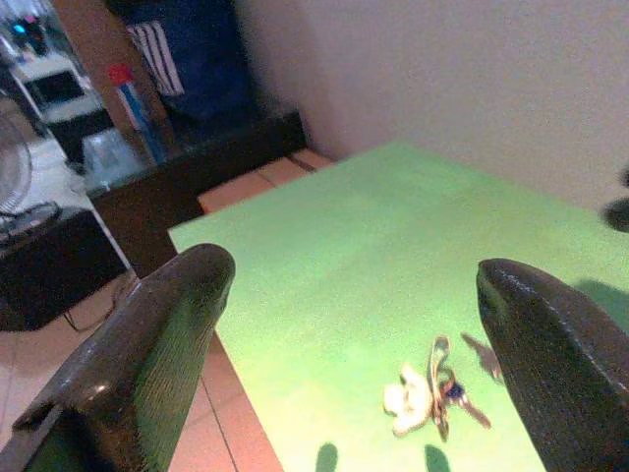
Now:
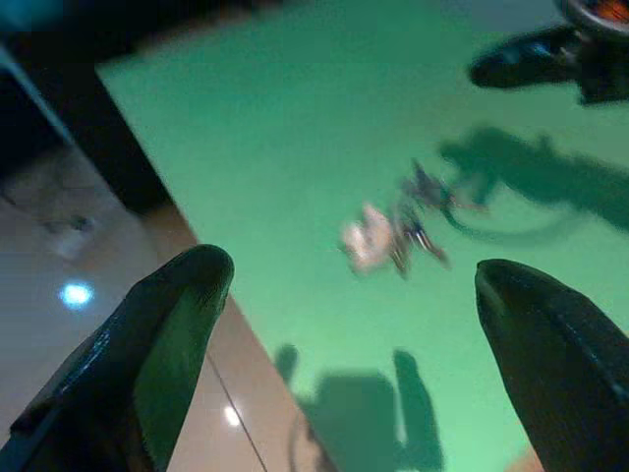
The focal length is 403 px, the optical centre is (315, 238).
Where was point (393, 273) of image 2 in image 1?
[434, 439]
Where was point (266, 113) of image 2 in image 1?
[309, 266]
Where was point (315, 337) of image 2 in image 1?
out of view
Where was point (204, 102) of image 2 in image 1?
[254, 256]
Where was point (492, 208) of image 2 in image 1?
hidden
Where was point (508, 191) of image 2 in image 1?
hidden
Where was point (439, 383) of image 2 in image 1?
out of view
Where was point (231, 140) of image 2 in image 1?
[277, 293]
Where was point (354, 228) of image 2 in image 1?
[393, 389]
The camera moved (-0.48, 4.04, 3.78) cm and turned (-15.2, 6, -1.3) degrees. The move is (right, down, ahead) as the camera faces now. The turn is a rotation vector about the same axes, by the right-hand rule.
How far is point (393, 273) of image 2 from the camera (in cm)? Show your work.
Same point in image 1: (434, 439)
Lens distortion: small
Corrected for the turn = (434, 439) rotated by (15.2, -6, 1.3) degrees = (378, 317)
Parallax in y = 317 − 273 = 44 px
Pixels from centre = 317 − 238 = 79 px
Depth = (focal length × move down − pixels from centre × move ahead) / parallax = (403 × 4.04 − 79 × 3.78) / 44 = (1628.12 − 298.62) / 44 = 1329.5 / 44 = 30.2 cm
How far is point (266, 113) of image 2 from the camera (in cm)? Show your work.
Same point in image 1: (309, 266)
Lens distortion: small
Corrected for the turn = (309, 266) rotated by (15.2, -6, 1.3) degrees = (266, 157)
Parallax in y = 157 − 113 = 44 px
Pixels from centre = 157 − 238 = -81 px
Depth = (focal length × move down − pixels from centre × move ahead) / parallax = (403 × 4.04 − (-81) × 3.78) / 44 = (1628.12 − (-306.18)) / 44 = 1934.3 / 44 = 44.0 cm
